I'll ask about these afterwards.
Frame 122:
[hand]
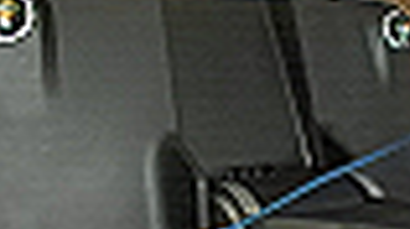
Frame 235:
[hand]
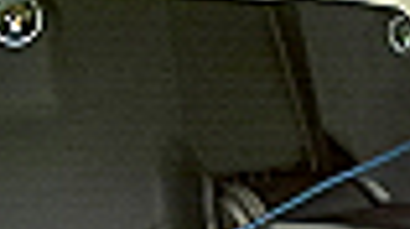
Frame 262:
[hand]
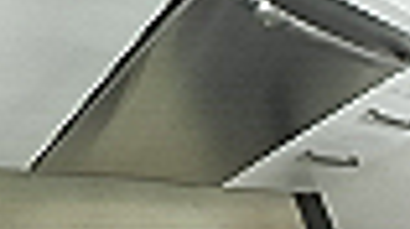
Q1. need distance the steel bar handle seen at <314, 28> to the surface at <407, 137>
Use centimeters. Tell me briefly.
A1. About 88.1 centimeters apart.

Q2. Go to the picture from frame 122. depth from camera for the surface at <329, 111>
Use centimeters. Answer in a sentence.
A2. I'd say 61.1 centimeters.

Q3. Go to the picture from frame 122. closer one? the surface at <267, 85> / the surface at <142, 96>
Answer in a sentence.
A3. It looks like the surface at <142, 96> is nearer.

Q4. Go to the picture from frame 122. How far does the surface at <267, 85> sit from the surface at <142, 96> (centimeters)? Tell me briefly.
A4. 19.0 centimeters or so.

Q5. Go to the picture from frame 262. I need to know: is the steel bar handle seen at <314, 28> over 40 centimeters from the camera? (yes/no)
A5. yes

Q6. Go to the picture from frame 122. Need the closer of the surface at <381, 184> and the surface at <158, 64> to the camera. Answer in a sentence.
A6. It looks like the surface at <158, 64> is nearer.

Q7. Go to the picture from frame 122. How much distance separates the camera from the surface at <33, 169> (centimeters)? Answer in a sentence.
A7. I'd estimate 44.0 centimeters.

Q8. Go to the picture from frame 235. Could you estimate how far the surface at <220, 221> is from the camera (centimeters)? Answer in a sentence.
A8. It's 45.5 centimeters away.

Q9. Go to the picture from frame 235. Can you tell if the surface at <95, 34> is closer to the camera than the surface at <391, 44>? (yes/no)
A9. yes

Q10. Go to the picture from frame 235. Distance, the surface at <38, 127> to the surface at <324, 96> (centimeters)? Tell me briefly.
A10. 35.5 centimeters or so.

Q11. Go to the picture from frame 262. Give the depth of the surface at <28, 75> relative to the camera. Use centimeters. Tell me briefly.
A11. About 81.4 centimeters.

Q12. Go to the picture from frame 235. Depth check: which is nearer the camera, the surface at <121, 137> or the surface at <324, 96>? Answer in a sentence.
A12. The surface at <121, 137> is closer.

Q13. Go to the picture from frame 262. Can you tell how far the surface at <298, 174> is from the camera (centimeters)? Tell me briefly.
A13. Around 158.6 centimeters.

